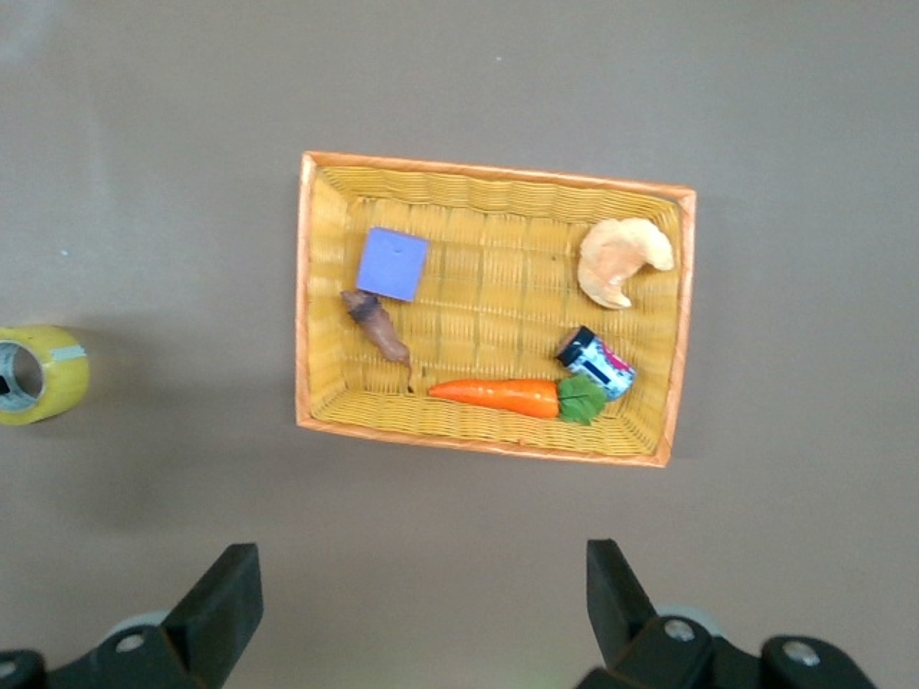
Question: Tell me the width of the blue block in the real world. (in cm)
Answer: Somewhere near 6.2 cm.

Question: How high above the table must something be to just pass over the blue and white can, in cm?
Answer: It reaches 4.6 cm.

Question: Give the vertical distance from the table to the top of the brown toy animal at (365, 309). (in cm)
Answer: It reaches 7.3 cm.

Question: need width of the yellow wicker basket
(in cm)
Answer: About 39.5 cm, judging by the image.

